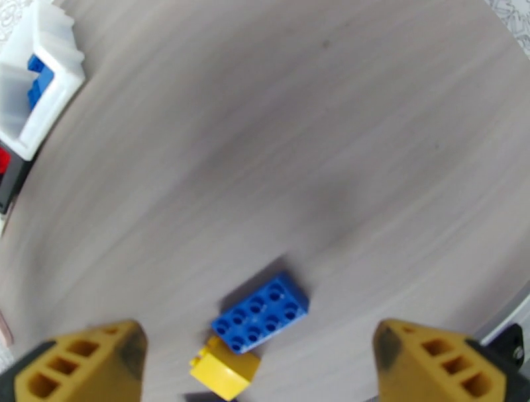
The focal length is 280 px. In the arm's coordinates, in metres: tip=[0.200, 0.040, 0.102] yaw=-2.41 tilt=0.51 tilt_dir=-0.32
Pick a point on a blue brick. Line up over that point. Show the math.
Blue brick: pixel (278, 305)
Going straight down, the gripper lands at: (303, 271)
Error right in the image ≈ -0.014 m
Error up in the image ≈ -0.018 m
Image right, in the arm's axes = (cos(yaw), sin(yaw)) = (cos(-2.41), sin(-2.41)) = (-0.744, -0.668)
Image up, in the arm's axes = (-sin(yaw), cos(yaw)) = (0.668, -0.744)
Move = error right × image right + error up × image up = -0.014 × (-0.744, -0.668) + (-0.018) × (0.668, -0.744) = (-0.002, 0.023) m
New position = tip + move = (0.200, 0.040) + (-0.002, 0.023) = (0.198, 0.063) m
Distance to move = √((-0.002)² + 0.023²) = 0.023 m
Lined up before moving (within 0.02 m)? 0.023 ≥ 0.02, so no
